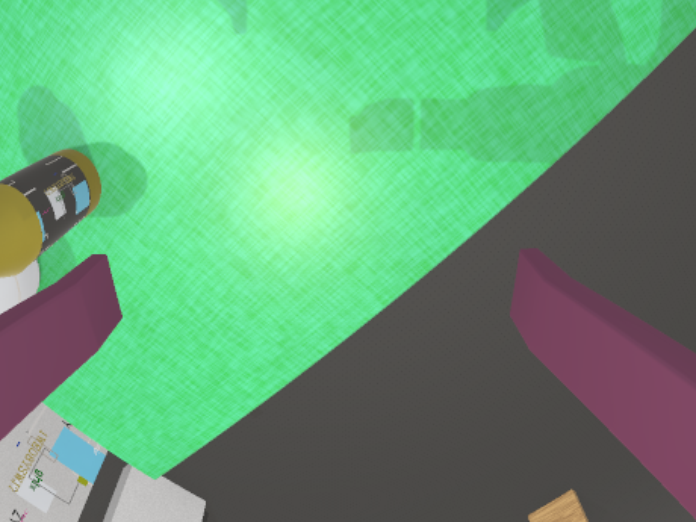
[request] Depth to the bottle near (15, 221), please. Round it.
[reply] 17 centimeters
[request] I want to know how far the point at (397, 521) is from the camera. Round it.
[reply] 156 centimeters
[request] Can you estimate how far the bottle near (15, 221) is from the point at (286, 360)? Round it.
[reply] 20 centimeters
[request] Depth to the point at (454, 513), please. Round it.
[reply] 156 centimeters
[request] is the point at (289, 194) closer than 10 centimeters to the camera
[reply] No
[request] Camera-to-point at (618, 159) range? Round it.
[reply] 95 centimeters
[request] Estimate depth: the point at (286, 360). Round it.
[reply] 32 centimeters
